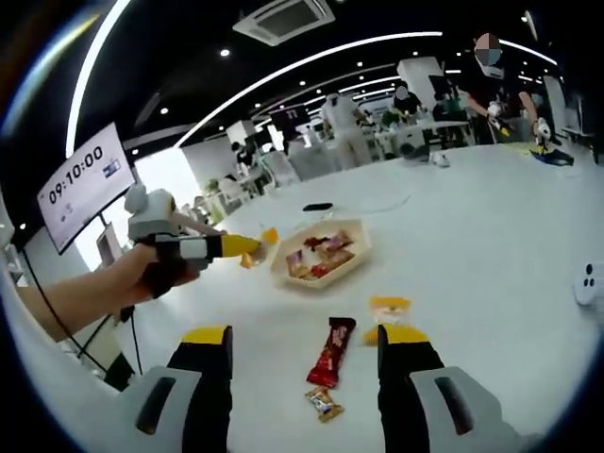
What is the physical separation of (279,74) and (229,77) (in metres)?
0.99

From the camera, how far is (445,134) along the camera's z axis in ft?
8.28

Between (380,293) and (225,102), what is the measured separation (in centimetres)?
471.9

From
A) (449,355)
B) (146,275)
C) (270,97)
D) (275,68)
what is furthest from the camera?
(270,97)

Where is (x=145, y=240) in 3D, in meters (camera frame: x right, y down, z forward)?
(-0.199, 0.008, 0.191)

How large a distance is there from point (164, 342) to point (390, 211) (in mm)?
632

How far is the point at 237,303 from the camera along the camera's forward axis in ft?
1.23

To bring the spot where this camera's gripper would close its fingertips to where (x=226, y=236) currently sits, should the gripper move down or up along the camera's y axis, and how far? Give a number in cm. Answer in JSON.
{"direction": "up", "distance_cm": 5.2}

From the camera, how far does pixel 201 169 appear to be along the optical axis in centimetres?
461.1

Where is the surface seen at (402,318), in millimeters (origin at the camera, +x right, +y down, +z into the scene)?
(120, 105, 211)

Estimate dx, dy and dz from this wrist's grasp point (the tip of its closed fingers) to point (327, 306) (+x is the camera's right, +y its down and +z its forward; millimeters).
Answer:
(23, 55, 162)

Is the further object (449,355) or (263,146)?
(263,146)

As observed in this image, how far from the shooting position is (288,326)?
0.921 feet

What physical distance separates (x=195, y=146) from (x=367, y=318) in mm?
5791

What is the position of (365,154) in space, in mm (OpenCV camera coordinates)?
(726, -959, 2204)

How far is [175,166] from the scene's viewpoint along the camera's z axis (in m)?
4.23

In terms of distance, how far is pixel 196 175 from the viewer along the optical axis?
4537 mm

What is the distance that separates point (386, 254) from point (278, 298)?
211 mm

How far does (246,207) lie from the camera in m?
1.21

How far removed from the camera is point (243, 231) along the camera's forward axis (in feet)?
2.54

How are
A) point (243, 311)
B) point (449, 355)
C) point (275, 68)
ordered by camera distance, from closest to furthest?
point (449, 355), point (243, 311), point (275, 68)

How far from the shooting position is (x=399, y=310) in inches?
8.64

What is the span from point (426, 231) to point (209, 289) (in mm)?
527

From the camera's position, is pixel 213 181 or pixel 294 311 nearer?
pixel 294 311

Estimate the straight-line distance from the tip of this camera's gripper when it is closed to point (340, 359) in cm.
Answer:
12.2

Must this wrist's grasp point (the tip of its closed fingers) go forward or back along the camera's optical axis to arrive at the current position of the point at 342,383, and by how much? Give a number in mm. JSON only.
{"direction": "forward", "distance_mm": 45}

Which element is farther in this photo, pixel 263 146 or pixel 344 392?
pixel 263 146
